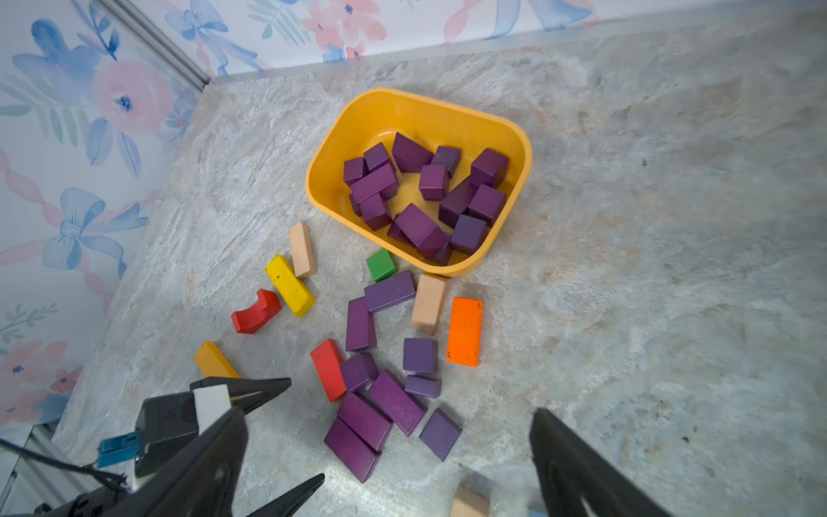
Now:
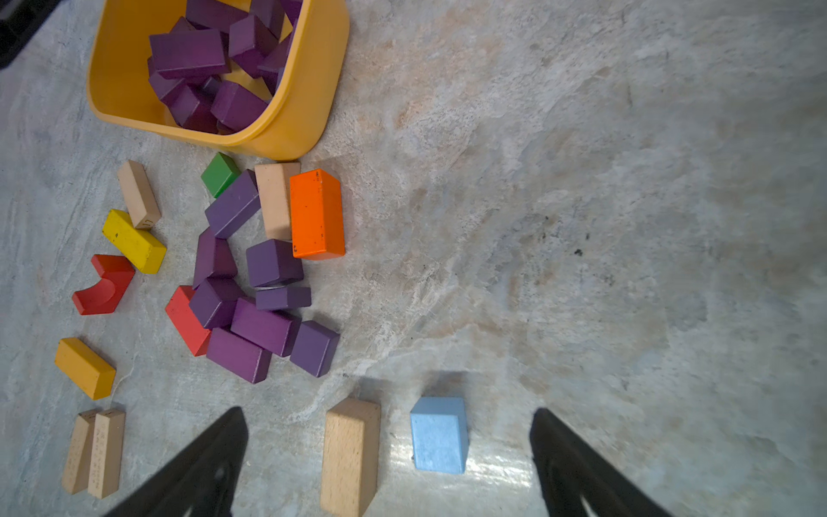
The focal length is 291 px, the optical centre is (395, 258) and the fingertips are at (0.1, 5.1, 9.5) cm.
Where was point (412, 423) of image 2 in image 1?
out of view
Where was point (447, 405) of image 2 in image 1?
out of view
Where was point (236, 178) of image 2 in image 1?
[396, 272]
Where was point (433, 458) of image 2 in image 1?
out of view
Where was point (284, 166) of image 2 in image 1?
[445, 283]
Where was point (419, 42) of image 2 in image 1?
[571, 226]
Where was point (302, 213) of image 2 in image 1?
[460, 329]
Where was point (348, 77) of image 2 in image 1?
[505, 228]
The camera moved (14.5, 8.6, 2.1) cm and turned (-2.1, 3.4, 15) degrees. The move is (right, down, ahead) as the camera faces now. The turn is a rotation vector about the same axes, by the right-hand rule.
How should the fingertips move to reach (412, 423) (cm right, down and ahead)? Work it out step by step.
Same point in image 1: out of view, so can't triangulate
Depth by eye ≈ 19.0 cm
Right of the camera ≈ 1.2 cm
Down from the camera ≈ 10.1 cm
Offset = (right, down, depth) − fingertips = (1.2, 10.1, 19.0) − (0.1, 5.1, 9.5) = (1.1, 5.0, 9.5) cm
Between the fingers? no
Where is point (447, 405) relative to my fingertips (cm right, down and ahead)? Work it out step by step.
Same point in image 1: out of view, so can't triangulate
Depth by eye ≈ 19.9 cm
Right of the camera ≈ 3.6 cm
Down from the camera ≈ 9.4 cm
Offset = (right, down, depth) − fingertips = (3.6, 9.4, 19.9) − (0.1, 5.1, 9.5) = (3.5, 4.3, 10.4) cm
Between the fingers? no
